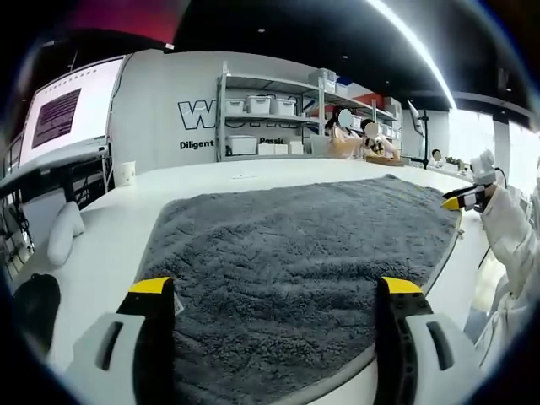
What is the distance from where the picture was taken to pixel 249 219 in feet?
0.738

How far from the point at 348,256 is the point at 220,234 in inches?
5.20

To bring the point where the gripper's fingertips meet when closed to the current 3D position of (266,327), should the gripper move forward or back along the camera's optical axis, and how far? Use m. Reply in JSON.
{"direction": "back", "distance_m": 0.043}

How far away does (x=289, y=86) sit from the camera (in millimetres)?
2371

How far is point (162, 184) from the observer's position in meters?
0.472

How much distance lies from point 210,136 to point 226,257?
276.3 centimetres

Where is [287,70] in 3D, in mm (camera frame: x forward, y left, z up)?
(2663, -259, 2461)

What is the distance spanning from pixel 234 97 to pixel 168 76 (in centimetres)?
117.9

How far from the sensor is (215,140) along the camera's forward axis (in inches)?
100.40

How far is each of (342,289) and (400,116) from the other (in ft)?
19.058

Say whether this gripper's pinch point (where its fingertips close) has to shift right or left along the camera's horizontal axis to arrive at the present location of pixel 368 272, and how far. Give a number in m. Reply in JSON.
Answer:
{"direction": "right", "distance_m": 0.079}

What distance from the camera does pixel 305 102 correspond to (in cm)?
300.1

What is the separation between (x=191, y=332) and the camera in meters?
0.072

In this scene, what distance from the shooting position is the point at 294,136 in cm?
311.0

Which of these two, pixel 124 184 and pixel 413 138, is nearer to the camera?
pixel 124 184

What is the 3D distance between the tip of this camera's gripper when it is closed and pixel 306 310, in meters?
0.041

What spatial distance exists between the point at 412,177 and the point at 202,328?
949mm

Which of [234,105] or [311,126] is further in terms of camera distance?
[311,126]

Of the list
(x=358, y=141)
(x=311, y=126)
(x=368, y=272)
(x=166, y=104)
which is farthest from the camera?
(x=311, y=126)

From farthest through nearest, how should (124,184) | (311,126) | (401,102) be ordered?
(401,102) > (311,126) > (124,184)

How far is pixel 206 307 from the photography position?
3.63 inches

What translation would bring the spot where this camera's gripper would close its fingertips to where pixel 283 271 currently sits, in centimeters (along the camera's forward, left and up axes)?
(0.7, -1.1, -0.3)

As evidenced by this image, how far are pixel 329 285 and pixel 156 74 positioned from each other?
10.476 ft

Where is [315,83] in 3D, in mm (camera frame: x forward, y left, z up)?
(2589, -755, 2112)

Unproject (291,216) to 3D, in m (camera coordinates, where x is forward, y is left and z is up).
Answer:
(0.237, -0.024, -0.019)

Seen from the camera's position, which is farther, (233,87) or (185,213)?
(233,87)

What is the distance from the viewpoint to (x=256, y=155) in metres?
2.396
